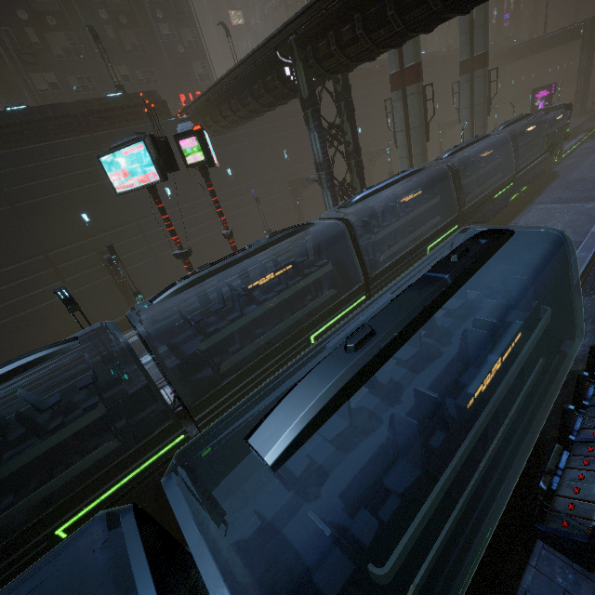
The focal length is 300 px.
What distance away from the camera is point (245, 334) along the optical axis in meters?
12.2

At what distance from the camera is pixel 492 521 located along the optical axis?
4.71m

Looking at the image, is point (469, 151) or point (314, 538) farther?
point (469, 151)

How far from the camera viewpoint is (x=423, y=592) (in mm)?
4418

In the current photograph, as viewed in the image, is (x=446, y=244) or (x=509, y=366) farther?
(x=446, y=244)

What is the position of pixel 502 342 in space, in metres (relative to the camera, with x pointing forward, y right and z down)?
(4.19, 2.89, 0.63)

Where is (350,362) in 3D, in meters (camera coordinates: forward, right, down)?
(3.59, 0.65, 0.78)

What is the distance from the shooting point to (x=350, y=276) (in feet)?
41.2

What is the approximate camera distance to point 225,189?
26.5 meters

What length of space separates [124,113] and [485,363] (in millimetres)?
26543

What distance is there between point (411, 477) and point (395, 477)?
0.19 meters

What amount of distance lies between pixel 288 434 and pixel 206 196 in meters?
25.8

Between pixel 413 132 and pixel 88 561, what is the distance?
27.1m

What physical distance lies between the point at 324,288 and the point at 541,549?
35.0 ft

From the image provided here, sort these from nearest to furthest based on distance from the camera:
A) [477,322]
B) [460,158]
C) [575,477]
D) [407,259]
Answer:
[477,322] → [575,477] → [407,259] → [460,158]

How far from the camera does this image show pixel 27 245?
1884 centimetres

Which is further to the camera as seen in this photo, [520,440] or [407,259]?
[407,259]

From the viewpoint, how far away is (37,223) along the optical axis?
1894cm

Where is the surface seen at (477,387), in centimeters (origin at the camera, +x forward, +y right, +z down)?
(367, 222, 111)

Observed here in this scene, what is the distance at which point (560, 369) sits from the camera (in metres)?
6.19

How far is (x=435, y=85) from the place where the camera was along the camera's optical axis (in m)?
42.6

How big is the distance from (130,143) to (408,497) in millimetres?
12942

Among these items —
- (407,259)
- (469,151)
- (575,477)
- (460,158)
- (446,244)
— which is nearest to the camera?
(575,477)
